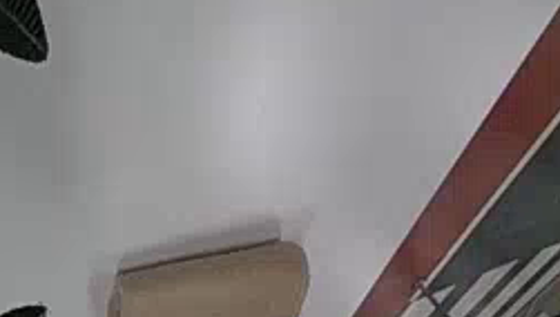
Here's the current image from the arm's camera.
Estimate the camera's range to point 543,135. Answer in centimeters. 294.4 cm
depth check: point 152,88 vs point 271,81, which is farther point 271,81
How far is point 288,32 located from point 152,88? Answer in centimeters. 9.0 cm
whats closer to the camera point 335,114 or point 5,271 point 5,271
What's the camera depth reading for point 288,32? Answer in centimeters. 30.0 cm
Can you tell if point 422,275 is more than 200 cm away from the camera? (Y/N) Y
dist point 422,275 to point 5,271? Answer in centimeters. 358.3 cm
